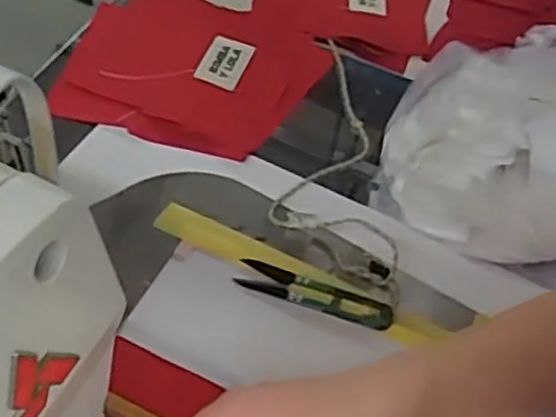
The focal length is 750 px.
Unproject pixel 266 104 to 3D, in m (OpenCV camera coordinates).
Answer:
(-0.009, -0.083, 0.601)

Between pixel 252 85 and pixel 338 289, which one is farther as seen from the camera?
pixel 252 85

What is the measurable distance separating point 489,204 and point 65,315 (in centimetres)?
35.2

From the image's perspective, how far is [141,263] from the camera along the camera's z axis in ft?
1.629

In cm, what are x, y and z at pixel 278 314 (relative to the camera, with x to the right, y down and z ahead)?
(0.0, 6.9, 49.0)

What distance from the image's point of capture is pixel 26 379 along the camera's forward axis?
0.232 meters

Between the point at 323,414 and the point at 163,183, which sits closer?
the point at 323,414

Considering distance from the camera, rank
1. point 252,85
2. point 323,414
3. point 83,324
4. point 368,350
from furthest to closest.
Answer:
point 252,85 > point 368,350 > point 323,414 > point 83,324

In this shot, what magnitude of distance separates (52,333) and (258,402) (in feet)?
0.522

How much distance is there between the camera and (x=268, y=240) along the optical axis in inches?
20.69

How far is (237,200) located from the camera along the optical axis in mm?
542

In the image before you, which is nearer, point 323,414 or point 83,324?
point 83,324

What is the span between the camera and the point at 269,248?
1.698 ft

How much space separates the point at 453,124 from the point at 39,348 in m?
0.344

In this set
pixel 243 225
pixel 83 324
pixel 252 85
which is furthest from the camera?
pixel 252 85

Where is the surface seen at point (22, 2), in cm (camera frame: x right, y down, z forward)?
(-23.1, -18.6, 67.3)

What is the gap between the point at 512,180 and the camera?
52.9 centimetres

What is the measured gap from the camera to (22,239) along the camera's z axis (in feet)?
0.690

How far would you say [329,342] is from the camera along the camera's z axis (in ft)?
1.582

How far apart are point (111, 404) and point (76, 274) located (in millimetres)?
217

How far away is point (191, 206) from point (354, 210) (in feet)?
0.380

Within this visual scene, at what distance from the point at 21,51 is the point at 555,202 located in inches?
18.56

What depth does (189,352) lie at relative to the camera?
472mm
